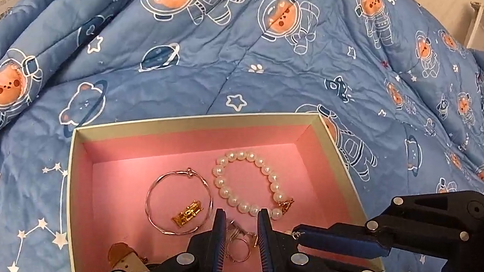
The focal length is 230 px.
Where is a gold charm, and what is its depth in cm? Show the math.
Position in the image: (195, 207)
Endpoints: (175, 223), (201, 203)
Size in the image = √((201 - 175)² + (223 - 203)²) = 33 px
Actual size ≈ 2.4 cm
Distance from the camera = focal length × actual size / size in the image = 230 × 2.4 / 33 = 16.7 cm
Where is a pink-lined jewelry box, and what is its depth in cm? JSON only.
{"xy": [115, 161], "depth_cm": 16.3}
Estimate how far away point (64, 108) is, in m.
0.16
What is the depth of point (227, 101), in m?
0.23
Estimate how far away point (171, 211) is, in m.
0.16
